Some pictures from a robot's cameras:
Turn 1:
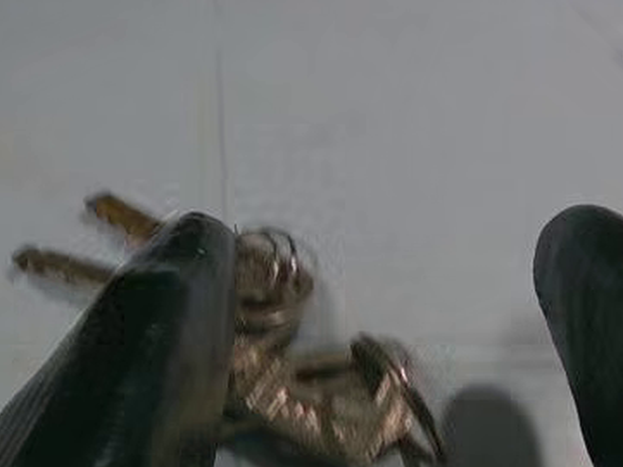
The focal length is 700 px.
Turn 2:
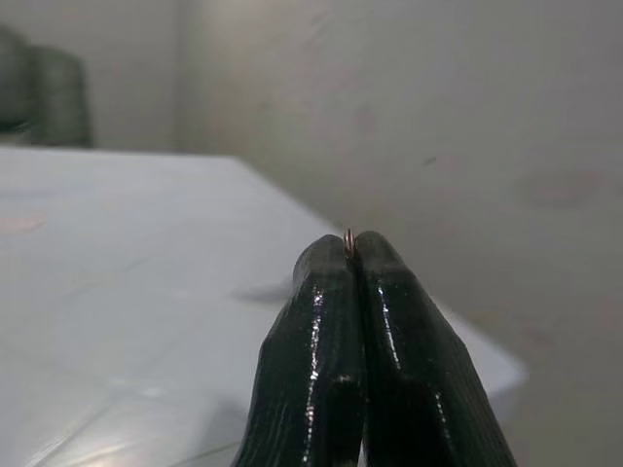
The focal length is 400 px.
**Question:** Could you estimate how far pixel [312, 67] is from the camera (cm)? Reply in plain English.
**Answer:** Looks like 88.2 cm.

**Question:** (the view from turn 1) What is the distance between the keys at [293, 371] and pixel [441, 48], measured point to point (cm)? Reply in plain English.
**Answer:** Around 11.4 cm, point to point.

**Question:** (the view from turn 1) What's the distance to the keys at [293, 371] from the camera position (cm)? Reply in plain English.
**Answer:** Approximately 11.9 cm.

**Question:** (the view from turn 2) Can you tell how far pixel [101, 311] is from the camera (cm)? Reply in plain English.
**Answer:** About 33.9 cm from the camera.

